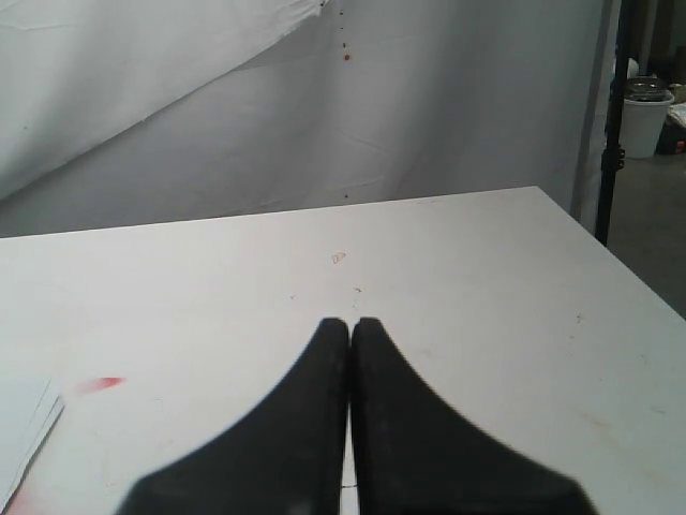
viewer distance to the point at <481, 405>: 0.371 m.
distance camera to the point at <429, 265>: 0.540 m.
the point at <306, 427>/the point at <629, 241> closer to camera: The point at <306, 427>.
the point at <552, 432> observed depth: 0.347 m.
